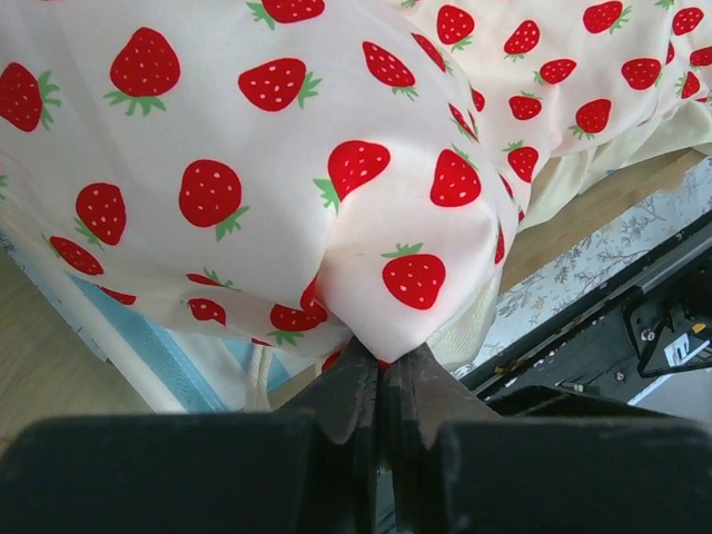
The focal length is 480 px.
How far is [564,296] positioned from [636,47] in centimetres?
27.2

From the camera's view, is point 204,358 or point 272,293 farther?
point 204,358

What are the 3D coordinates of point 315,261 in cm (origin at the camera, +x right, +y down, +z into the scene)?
(-0.9, -0.1, 11.2)

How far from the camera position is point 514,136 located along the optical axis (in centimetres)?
22.1

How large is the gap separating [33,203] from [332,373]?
0.339ft

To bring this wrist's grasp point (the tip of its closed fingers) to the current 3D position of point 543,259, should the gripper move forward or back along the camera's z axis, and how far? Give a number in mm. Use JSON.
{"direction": "forward", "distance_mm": 142}

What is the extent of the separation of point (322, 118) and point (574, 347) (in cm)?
43.8

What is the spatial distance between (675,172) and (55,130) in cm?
34.5

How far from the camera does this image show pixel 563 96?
0.235m

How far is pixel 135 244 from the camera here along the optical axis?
0.438ft

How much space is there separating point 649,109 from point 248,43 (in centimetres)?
23.1

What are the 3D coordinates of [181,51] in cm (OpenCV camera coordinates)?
(-4.1, -5.2, 11.9)

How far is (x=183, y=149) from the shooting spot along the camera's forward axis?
12.1cm

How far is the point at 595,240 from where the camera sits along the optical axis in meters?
0.450

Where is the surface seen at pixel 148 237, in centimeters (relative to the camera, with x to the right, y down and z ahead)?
(-5.4, -0.8, 13.1)

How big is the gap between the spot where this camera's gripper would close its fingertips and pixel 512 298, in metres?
0.318

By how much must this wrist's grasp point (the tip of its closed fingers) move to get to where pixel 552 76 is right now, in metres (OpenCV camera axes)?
(0.085, -0.114, 0.078)

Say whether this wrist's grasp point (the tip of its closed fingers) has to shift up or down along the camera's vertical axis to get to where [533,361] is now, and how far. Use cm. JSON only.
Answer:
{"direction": "down", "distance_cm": 7.3}

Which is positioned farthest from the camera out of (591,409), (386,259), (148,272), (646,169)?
(646,169)

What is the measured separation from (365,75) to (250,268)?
57 mm

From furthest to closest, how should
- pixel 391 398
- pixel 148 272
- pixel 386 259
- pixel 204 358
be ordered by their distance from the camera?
pixel 204 358, pixel 148 272, pixel 386 259, pixel 391 398

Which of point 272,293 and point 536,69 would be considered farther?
point 536,69

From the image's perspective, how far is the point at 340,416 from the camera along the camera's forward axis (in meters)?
0.075

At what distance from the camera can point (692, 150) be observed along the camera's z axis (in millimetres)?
303

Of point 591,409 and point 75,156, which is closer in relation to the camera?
point 75,156

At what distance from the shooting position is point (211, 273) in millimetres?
129

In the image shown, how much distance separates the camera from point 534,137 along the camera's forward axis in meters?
0.224
